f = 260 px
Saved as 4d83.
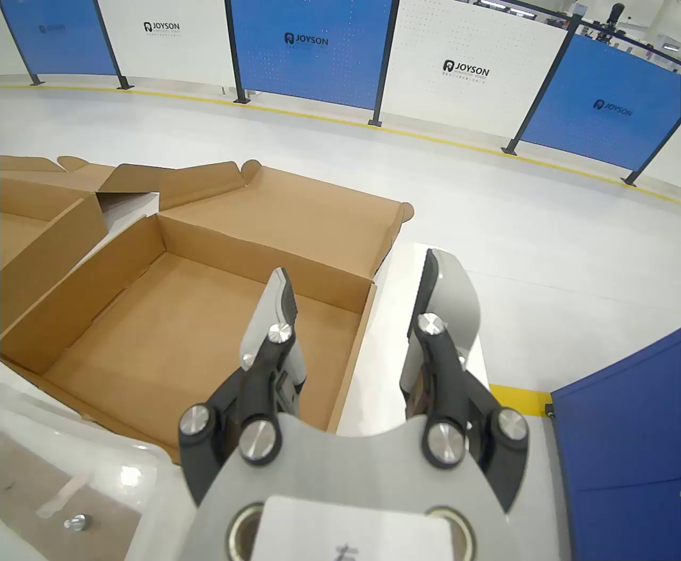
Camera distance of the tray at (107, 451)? 21 centimetres.
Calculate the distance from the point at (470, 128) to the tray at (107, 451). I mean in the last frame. 334 centimetres.
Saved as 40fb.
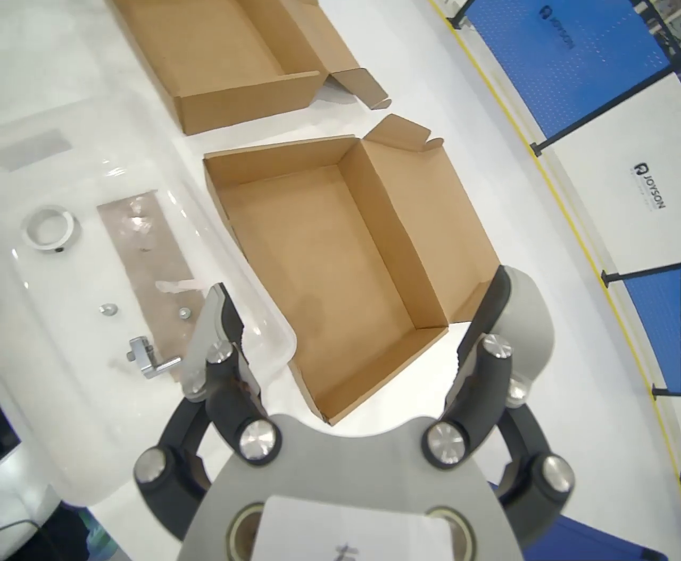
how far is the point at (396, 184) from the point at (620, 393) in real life 327 centimetres.
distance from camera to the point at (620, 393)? 218 centimetres.
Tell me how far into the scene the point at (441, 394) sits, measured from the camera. 41 centimetres.
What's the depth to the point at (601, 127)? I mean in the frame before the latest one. 238 centimetres.
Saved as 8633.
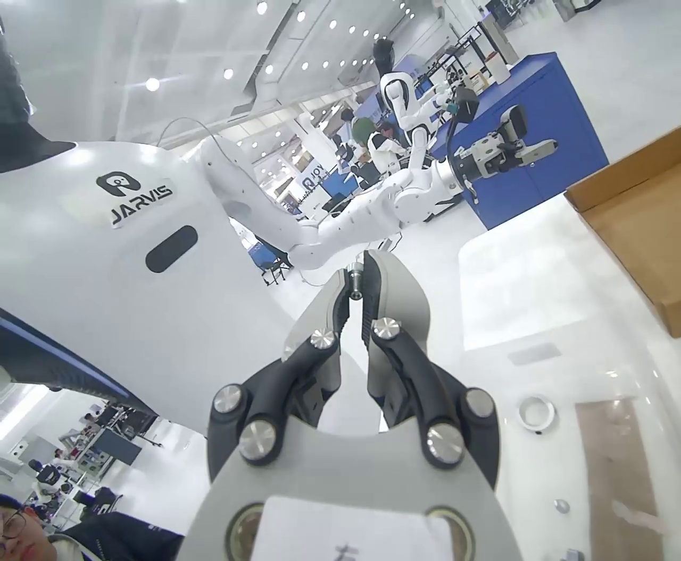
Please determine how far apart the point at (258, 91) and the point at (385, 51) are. 467 centimetres.
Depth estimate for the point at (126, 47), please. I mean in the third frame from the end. 238 centimetres.
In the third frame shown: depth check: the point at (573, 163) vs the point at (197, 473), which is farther The point at (197, 473).
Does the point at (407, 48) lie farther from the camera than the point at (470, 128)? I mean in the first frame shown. No.
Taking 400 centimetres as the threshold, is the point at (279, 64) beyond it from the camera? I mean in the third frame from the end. No.
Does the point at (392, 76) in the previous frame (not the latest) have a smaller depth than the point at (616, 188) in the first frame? Yes.
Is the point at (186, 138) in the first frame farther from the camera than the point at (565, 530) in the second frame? Yes.
